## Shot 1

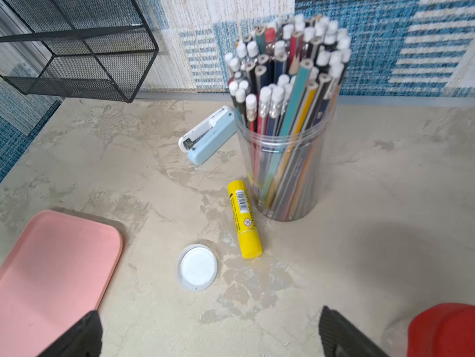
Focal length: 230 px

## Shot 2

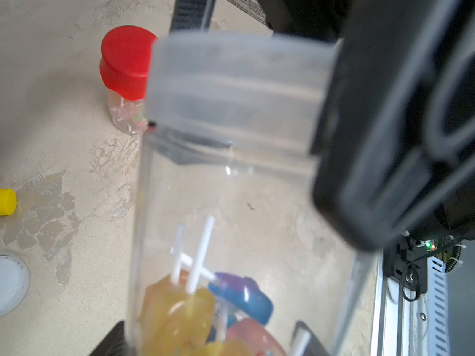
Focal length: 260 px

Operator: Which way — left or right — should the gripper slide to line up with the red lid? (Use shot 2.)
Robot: Left
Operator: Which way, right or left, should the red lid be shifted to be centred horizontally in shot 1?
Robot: Left
